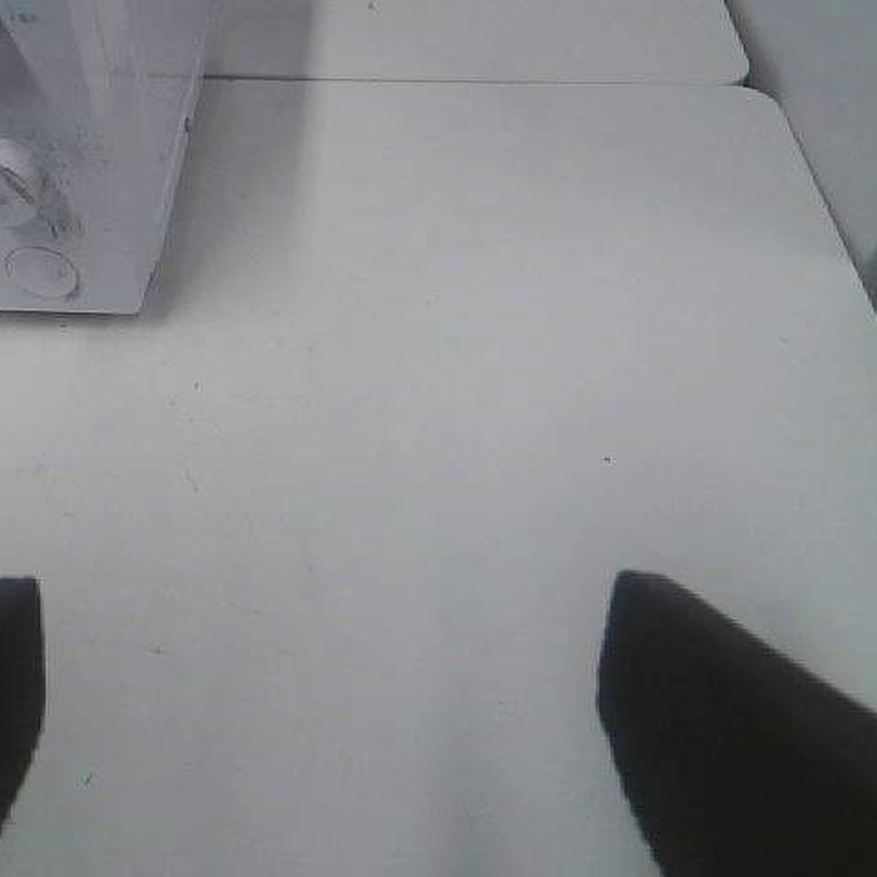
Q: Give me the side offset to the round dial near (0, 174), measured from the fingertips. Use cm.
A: Left: 13.1 cm
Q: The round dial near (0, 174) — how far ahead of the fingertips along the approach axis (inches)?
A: 11.9 in
